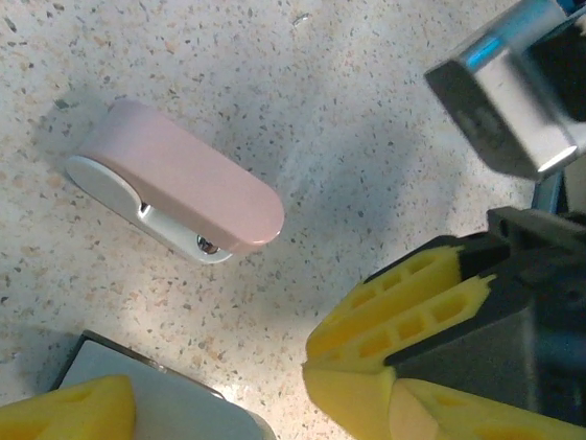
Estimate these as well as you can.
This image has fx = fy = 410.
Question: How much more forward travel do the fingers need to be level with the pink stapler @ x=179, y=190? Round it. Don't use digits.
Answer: five centimetres

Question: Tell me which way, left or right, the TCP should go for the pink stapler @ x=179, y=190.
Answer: left

